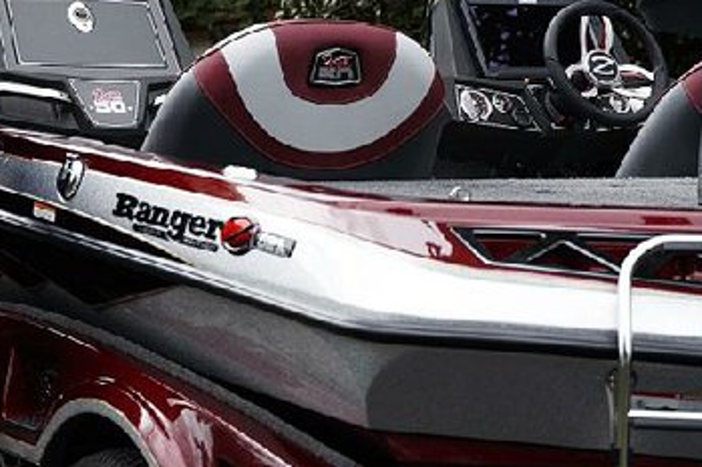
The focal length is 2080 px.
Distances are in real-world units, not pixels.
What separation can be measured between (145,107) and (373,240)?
2907 mm

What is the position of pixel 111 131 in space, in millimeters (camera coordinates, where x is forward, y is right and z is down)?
(6004, -694, -295)

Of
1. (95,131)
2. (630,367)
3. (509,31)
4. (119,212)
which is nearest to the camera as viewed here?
(630,367)

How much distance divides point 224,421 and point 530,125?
10.8ft

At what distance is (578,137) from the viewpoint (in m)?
6.33

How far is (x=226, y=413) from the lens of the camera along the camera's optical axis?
3.79m

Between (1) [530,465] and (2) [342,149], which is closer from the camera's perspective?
(1) [530,465]

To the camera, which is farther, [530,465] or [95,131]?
[95,131]

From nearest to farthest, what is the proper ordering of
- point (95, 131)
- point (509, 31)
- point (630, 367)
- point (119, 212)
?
point (630, 367)
point (119, 212)
point (95, 131)
point (509, 31)

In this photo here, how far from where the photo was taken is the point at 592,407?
3.48m

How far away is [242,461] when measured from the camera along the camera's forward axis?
365 centimetres

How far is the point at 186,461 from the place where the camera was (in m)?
3.75

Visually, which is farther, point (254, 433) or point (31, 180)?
point (31, 180)

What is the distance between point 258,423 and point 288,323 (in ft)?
0.64

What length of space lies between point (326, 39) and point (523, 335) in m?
1.37

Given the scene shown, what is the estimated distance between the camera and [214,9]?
1867 cm

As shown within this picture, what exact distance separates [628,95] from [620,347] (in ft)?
10.8

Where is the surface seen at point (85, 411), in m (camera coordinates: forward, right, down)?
(4.10, -0.53, 0.35)

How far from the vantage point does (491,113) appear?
6972 millimetres

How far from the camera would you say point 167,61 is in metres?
6.88

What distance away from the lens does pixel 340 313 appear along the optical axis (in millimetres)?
3534

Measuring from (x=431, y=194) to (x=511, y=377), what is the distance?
95 centimetres

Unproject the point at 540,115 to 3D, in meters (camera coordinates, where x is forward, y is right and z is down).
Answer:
(6.88, 0.62, -0.39)
